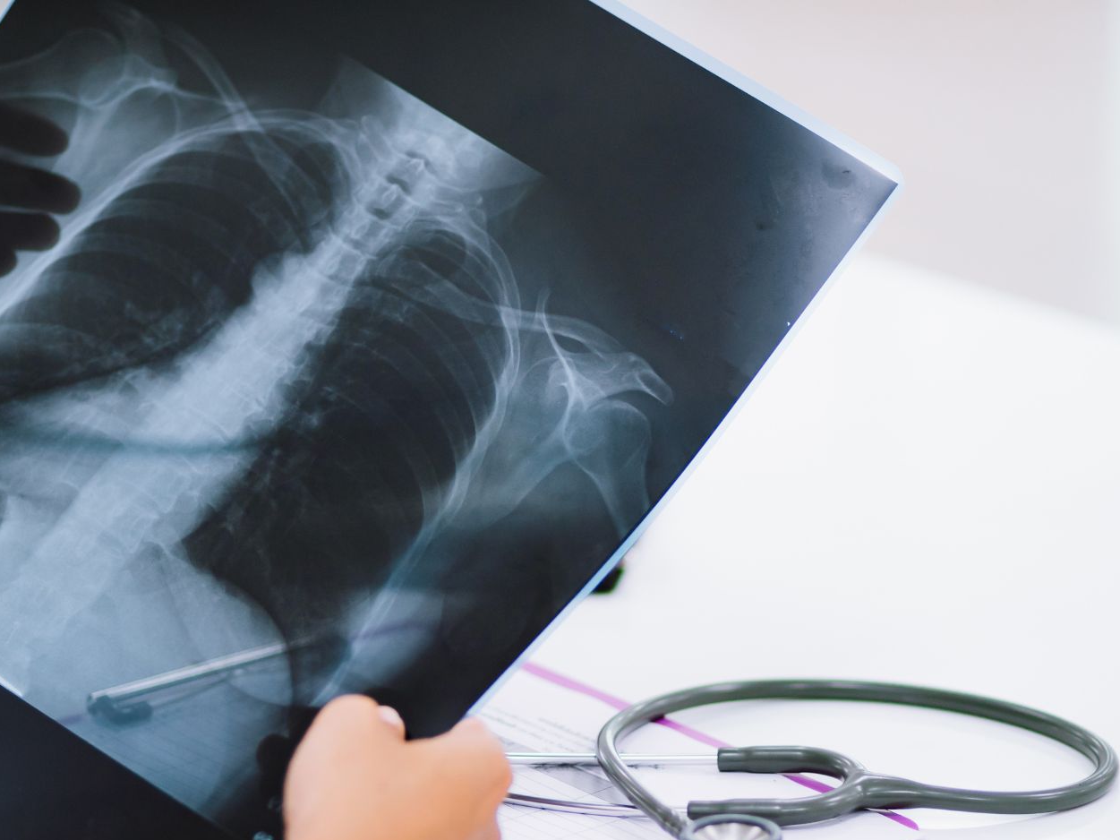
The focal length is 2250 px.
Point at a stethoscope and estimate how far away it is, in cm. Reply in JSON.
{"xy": [760, 822], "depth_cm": 99.1}
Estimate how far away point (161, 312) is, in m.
1.117
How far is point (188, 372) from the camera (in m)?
1.099
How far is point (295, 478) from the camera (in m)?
1.067
